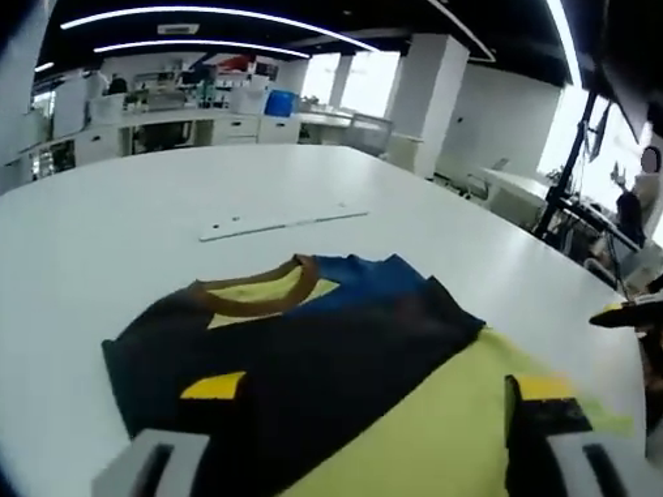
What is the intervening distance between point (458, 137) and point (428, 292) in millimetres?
5241

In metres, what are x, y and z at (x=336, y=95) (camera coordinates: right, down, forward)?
(-0.012, -3.745, 6.031)

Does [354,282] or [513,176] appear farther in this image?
[513,176]

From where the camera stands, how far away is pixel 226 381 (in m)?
0.101

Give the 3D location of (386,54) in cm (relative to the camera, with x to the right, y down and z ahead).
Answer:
(101.4, -427.6, 483.4)

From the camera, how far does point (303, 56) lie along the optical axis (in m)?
6.261

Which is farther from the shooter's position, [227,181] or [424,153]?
[424,153]

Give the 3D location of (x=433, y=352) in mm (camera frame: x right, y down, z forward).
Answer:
(88, 92, 216)

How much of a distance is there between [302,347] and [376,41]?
20.883 feet

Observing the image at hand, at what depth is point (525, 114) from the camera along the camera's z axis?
135.69 inches

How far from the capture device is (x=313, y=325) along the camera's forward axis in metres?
0.229

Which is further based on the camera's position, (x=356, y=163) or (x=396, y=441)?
(x=356, y=163)

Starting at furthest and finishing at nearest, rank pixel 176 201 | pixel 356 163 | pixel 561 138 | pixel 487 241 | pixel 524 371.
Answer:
pixel 561 138 → pixel 356 163 → pixel 487 241 → pixel 176 201 → pixel 524 371

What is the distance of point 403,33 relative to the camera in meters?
3.806

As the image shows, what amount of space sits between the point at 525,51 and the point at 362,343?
514.5 cm

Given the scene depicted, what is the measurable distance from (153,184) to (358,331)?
512 mm

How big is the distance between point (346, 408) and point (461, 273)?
274 millimetres

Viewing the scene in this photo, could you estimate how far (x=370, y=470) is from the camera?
125 mm

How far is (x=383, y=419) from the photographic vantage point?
0.159m

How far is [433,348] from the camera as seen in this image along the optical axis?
0.722ft

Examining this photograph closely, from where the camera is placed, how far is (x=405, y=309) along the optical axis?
0.855ft

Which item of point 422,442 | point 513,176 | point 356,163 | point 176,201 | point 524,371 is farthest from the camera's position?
point 513,176

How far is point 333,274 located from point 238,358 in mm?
145
